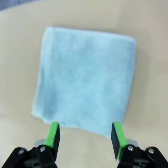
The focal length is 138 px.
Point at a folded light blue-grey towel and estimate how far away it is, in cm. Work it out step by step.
Pixel: (85, 78)
Endpoints: (38, 74), (130, 88)
Apparent size = sqrt((130 - 38)^2 + (88 - 74)^2) = 93 px
Physical size: about 18.0 cm
Depth = focal length * physical size / apparent size = 138 * 18.0 / 93 = 26.7 cm
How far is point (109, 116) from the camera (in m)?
0.261
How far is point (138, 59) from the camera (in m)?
0.229
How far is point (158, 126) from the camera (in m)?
0.248
